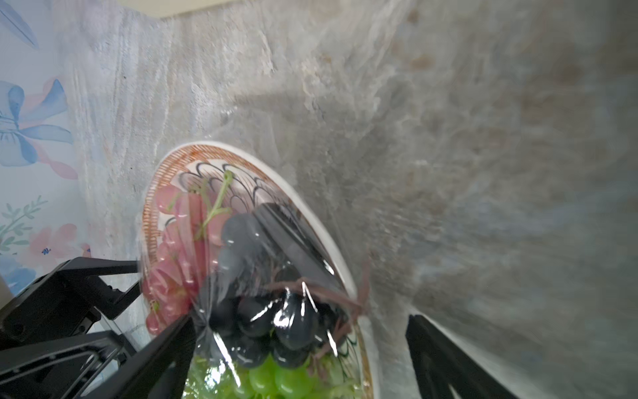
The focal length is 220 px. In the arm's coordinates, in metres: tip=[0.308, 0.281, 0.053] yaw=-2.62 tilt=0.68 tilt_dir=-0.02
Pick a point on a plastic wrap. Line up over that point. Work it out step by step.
Plastic wrap: at (262, 337)
Spot straight below the gripper: (306, 326)
Offset right in the image ≈ -0.023 m
Offset up in the image ≈ -0.011 m
Image right, in the arm's axes = (cos(yaw), sin(yaw)) = (cos(-2.62), sin(-2.62)) = (-0.867, -0.498)
Image up, in the arm's axes = (-sin(yaw), cos(yaw)) = (0.498, -0.867)
Move = offset right * image right + offset up * image up = -0.023 * (-0.867, -0.498) + (-0.011) * (0.498, -0.867) = (0.014, 0.021) m
New position = tip + move = (0.308, 0.281) + (0.014, 0.021) = (0.322, 0.302) m
Distance to move = sqrt(0.014^2 + 0.021^2) = 0.025 m
Lined up before the move (within 0.02 m)? 0.025 >= 0.02, so no
